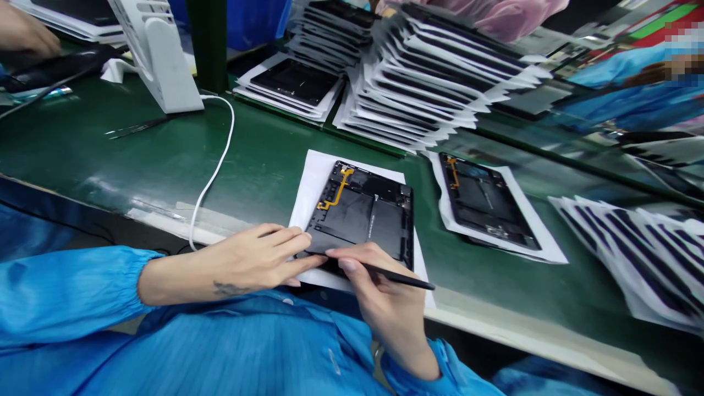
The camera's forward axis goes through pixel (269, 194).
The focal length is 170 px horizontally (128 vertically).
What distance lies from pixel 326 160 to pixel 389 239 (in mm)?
194

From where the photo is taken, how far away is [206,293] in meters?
0.148

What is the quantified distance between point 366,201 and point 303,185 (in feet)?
0.360

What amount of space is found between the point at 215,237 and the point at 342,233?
0.170 metres

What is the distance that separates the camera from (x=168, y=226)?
20.4 cm

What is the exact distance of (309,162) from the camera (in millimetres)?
312

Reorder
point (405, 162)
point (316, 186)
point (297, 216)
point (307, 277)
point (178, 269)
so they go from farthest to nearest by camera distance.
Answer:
point (405, 162)
point (316, 186)
point (297, 216)
point (307, 277)
point (178, 269)

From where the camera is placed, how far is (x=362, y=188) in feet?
0.974

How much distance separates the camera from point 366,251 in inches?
6.52

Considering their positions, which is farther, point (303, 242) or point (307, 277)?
point (307, 277)

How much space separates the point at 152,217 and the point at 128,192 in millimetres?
57

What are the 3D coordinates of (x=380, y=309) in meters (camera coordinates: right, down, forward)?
(0.094, 0.130, 0.148)

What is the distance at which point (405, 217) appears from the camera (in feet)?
0.927

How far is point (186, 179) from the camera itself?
24.6cm

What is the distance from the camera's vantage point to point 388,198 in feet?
0.977

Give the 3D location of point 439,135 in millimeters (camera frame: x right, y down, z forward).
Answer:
(329, -149, 338)

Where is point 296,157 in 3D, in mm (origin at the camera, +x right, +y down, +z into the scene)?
(47, -87, 315)

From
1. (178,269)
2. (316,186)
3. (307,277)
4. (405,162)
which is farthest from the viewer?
(405,162)

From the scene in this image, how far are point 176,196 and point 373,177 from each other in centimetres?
32.7

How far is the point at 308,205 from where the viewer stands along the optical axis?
25.7 cm

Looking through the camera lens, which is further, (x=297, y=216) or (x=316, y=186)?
(x=316, y=186)

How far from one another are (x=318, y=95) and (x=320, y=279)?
451 mm

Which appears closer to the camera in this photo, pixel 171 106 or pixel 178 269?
pixel 178 269
